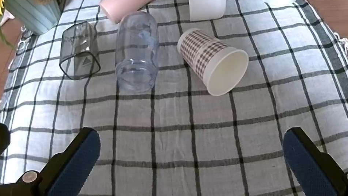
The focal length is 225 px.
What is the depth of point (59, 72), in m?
0.387
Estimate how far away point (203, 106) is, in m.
0.317
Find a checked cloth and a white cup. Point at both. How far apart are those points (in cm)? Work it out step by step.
Checked cloth: pixel (188, 179), depth ≈ 25.8 cm
White cup: pixel (207, 3), depth ≈ 37.6 cm
Gap in the image plane ≈ 25.3 cm
Depth gap = 37.6 - 25.8 = 11.8 cm
Straight-line distance = sqrt(gap in the image plane^2 + depth gap^2) = sqrt(25.3^2 + 11.8^2) = 27.9 cm
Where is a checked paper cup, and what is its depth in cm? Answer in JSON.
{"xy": [213, 59], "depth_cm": 28.3}
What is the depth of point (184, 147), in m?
0.284
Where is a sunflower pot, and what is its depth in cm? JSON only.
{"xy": [32, 7], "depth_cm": 40.0}
